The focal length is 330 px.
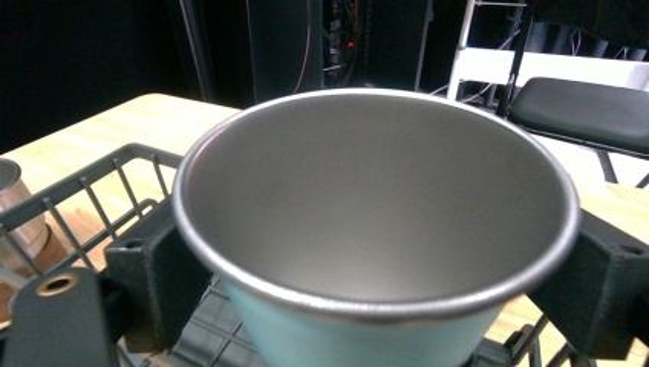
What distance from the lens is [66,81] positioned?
3.337 ft

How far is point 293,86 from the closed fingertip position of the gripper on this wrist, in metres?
1.376

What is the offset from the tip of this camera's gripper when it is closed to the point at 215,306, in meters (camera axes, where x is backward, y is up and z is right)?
(-0.082, -0.066, -0.073)

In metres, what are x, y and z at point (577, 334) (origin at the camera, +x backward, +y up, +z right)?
(-0.066, -0.030, 0.051)

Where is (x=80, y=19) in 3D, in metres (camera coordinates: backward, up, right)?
(-1.006, 0.501, -0.742)

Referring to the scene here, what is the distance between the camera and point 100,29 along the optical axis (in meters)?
1.065

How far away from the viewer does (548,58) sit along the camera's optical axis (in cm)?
137.1

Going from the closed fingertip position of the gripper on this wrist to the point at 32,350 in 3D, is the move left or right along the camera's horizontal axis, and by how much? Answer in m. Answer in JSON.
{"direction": "left", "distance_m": 0.049}

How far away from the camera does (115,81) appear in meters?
1.155

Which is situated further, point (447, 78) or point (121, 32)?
point (447, 78)

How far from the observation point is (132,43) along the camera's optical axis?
117.3cm

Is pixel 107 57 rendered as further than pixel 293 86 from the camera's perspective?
No

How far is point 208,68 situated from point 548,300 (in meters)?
1.486

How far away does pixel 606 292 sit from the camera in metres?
0.060

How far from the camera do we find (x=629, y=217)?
289 mm

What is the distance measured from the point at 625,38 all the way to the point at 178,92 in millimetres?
1437

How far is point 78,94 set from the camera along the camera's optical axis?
41.57 inches

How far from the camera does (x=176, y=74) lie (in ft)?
4.507

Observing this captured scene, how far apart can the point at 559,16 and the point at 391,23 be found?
891mm

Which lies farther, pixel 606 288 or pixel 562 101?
pixel 562 101

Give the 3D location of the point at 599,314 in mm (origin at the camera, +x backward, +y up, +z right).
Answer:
(-62, -25, 51)

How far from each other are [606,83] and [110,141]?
1.765 meters

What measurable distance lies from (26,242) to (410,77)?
155.1cm

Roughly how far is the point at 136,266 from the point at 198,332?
143 mm

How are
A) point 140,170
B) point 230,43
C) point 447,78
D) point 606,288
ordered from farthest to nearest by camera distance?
1. point 447,78
2. point 230,43
3. point 140,170
4. point 606,288

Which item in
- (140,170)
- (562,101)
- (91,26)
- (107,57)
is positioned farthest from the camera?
(107,57)

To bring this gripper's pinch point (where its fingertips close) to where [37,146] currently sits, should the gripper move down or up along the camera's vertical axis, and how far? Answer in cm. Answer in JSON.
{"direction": "up", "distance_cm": 5.2}
